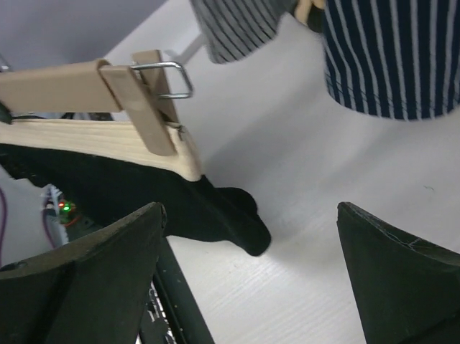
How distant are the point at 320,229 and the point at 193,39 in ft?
1.292

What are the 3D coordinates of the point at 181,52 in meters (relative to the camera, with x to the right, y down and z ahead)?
(-0.084, -0.209, 0.551)

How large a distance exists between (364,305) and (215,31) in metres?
0.197

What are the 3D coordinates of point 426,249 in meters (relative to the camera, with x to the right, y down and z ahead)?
(0.055, 0.022, 0.083)

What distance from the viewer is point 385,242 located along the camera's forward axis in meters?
0.092

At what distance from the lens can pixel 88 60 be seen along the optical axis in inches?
28.93

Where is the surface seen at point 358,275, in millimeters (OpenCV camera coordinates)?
(50, 41, 118)

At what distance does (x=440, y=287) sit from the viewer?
6.5cm

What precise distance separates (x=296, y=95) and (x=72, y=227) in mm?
420

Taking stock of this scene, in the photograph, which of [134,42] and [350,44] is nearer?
[350,44]

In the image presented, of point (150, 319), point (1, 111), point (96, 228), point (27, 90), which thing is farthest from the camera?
point (96, 228)

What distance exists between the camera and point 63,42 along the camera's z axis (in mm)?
685

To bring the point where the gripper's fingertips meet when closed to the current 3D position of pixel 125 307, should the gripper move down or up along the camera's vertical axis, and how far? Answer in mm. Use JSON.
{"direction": "down", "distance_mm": 29}

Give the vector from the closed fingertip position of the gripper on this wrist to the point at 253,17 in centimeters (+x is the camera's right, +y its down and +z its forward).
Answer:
(0.8, -13.2, 8.0)

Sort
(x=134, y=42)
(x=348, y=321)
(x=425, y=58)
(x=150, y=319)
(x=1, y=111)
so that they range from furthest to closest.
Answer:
(x=134, y=42), (x=150, y=319), (x=348, y=321), (x=1, y=111), (x=425, y=58)

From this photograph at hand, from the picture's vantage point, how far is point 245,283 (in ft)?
1.247

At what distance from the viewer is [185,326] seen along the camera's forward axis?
39.7cm

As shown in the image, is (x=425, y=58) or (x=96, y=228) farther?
(x=96, y=228)

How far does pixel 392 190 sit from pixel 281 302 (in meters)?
0.180

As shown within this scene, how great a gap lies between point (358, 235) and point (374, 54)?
7.9 cm

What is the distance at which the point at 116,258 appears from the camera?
10.1cm

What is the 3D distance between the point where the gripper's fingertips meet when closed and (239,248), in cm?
26.3

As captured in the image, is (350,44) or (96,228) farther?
(96,228)

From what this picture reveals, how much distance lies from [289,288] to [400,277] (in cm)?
29.2

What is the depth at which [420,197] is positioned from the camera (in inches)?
12.75

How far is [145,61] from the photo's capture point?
15.5 centimetres

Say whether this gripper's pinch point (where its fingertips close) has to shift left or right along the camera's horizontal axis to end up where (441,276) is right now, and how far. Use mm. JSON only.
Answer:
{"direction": "right", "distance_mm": 37}
